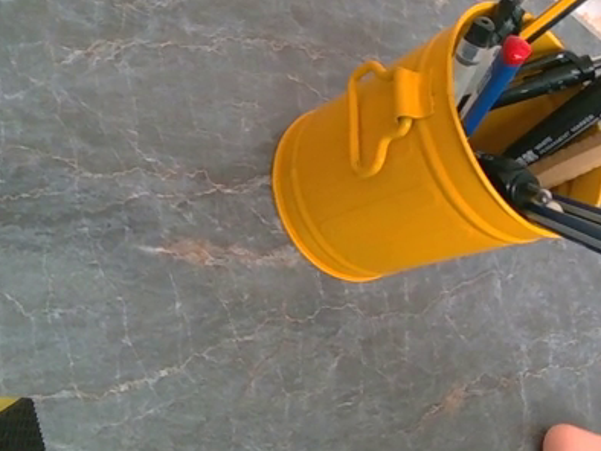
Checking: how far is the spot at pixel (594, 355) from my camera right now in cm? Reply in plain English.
From where the picture was taken, the spot at pixel (594, 355) is about 40.7 cm away.
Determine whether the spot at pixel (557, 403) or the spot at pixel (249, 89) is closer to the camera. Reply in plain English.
When the spot at pixel (557, 403) and the spot at pixel (249, 89) are compared by distance to the camera, the closer is the spot at pixel (249, 89).
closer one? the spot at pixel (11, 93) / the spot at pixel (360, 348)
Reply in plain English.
Checking the spot at pixel (11, 93) against the spot at pixel (360, 348), the one with less depth is the spot at pixel (11, 93).
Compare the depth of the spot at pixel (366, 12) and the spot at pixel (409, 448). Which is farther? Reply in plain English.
Ranking the spot at pixel (366, 12) and the spot at pixel (409, 448) by depth, the farther comes out as the spot at pixel (366, 12).
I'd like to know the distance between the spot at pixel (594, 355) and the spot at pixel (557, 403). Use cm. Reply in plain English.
Between the spot at pixel (594, 355) and the spot at pixel (557, 403), the distance is 5.8 cm.
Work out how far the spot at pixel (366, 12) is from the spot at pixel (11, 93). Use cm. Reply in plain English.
The direct distance between the spot at pixel (366, 12) and the spot at pixel (11, 93) works out to 20.8 cm.
